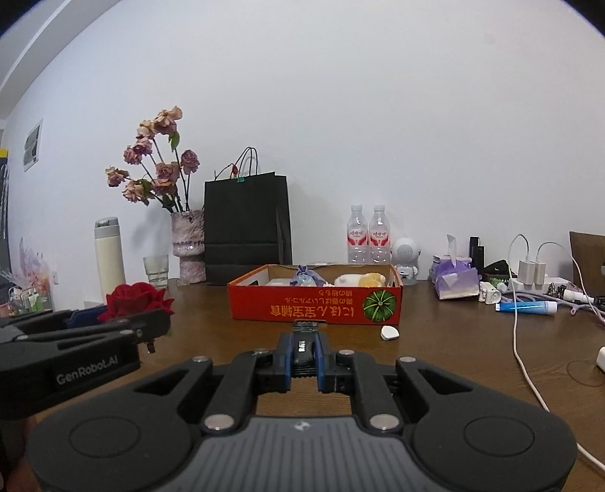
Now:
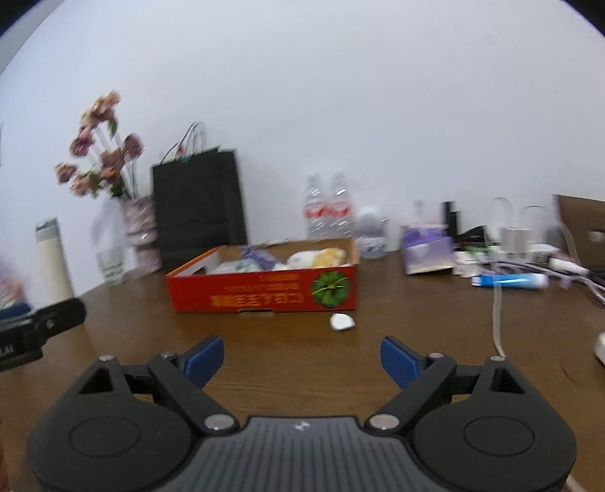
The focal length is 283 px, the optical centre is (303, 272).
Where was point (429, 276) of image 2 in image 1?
[457, 302]
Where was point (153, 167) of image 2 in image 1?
[207, 183]
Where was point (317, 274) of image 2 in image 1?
[369, 292]
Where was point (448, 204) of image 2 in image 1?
[474, 240]
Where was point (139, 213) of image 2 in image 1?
[190, 225]
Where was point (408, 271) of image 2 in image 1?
[440, 296]
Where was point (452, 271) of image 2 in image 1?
[478, 298]
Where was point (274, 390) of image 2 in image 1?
hidden
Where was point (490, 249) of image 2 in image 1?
[510, 280]
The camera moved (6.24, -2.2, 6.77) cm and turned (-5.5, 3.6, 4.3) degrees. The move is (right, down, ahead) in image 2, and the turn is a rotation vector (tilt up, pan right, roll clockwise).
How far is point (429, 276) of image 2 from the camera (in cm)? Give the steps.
Match in image 1: (457, 302)
Lens distortion: too large to triangulate
Depth ≈ 52.2 cm
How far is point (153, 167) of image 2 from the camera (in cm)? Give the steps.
Match in image 1: (207, 183)
Lens distortion: too large to triangulate
Depth ≈ 68.9 cm
